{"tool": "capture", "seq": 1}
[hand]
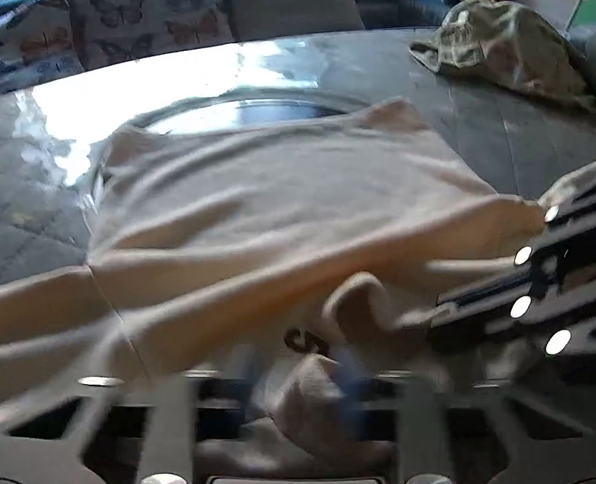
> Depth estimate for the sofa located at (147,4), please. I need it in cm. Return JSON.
{"result_cm": 154.4}
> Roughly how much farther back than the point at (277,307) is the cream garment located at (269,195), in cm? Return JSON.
{"result_cm": 10.6}
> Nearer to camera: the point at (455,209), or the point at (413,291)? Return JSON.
{"result": "point at (413,291)"}
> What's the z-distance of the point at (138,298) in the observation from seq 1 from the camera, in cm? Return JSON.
{"result_cm": 22.7}
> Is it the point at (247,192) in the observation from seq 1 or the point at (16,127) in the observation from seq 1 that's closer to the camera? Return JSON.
{"result": "point at (247,192) in the observation from seq 1"}
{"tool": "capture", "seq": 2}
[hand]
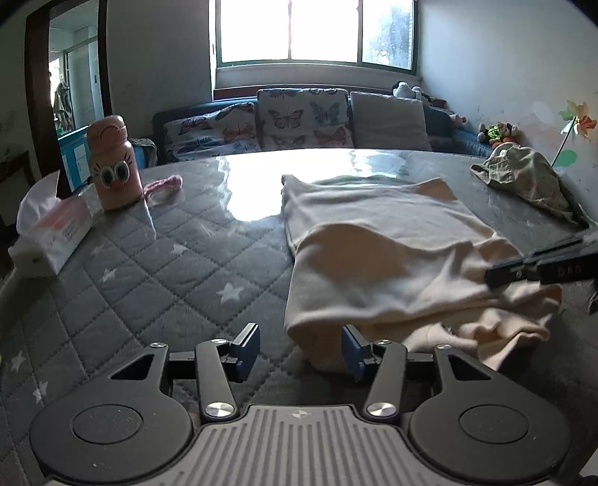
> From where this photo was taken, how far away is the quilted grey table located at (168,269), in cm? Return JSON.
{"result_cm": 26.0}
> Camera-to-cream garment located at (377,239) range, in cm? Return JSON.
{"result_cm": 22.1}
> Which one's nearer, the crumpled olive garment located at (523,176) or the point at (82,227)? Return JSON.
{"result": "point at (82,227)"}
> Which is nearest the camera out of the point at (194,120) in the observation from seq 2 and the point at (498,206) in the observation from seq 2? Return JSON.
{"result": "point at (498,206) in the observation from seq 2"}
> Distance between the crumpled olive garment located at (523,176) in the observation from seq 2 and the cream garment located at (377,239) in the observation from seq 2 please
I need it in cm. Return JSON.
{"result_cm": 51.5}
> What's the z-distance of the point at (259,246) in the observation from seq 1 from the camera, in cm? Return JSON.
{"result_cm": 26.7}
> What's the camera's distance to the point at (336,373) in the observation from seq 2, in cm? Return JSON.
{"result_cm": 17.0}
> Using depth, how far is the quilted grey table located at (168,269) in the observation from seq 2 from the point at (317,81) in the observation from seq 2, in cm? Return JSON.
{"result_cm": 261.1}
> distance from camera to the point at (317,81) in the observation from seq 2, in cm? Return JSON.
{"result_cm": 221.1}
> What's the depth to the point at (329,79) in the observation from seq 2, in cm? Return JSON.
{"result_cm": 221.9}
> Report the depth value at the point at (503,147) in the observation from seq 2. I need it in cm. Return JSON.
{"result_cm": 52.1}
